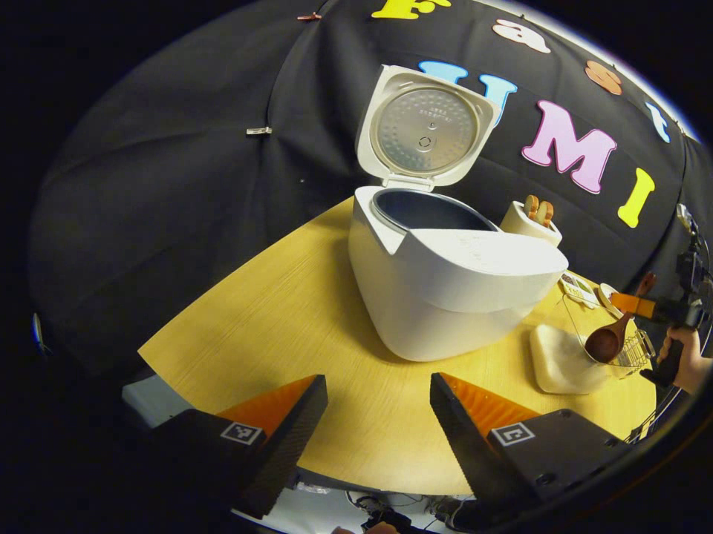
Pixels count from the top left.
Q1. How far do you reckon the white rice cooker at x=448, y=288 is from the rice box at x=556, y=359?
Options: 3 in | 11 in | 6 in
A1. 11 in

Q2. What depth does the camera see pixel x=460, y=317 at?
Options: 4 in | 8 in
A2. 8 in

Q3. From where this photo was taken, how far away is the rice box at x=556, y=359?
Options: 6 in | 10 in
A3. 10 in

